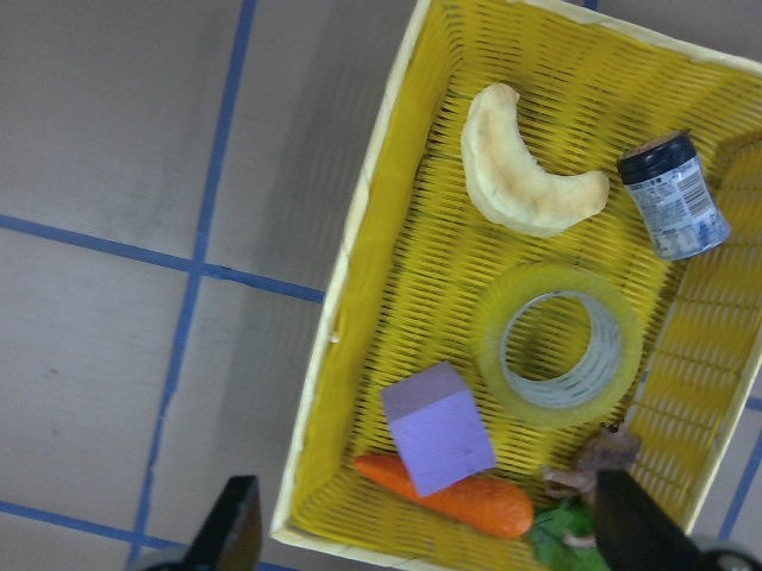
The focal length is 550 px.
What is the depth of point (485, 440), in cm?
36.7
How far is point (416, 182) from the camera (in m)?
0.404
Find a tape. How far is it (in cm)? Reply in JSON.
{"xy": [580, 395], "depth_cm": 38.7}
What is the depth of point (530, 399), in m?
0.382
